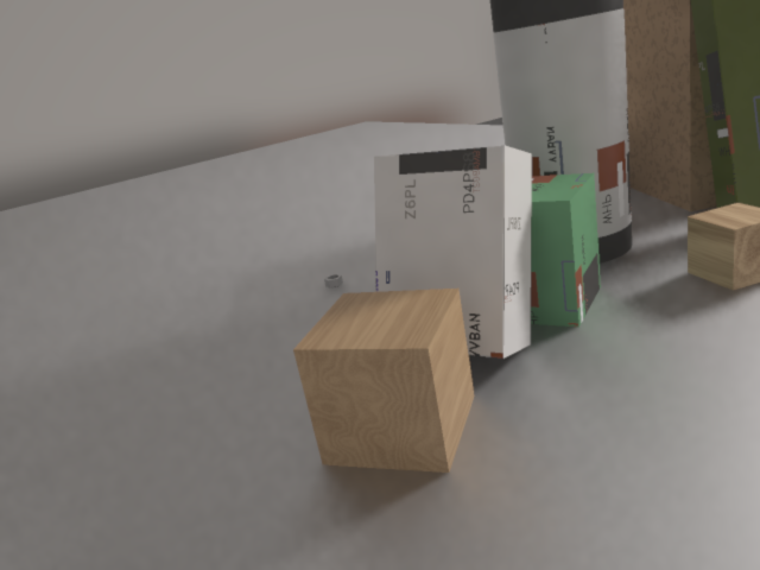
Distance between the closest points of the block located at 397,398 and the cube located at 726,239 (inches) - 5.4 inches
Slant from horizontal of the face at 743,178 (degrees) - 77 deg
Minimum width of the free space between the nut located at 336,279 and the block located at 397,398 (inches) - 5.2 inches
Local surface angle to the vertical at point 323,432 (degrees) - 0 deg
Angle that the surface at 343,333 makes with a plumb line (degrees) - 90 deg
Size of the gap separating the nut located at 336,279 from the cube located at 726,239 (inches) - 7.5 inches
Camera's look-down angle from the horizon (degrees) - 21 deg
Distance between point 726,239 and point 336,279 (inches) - 8.2 inches
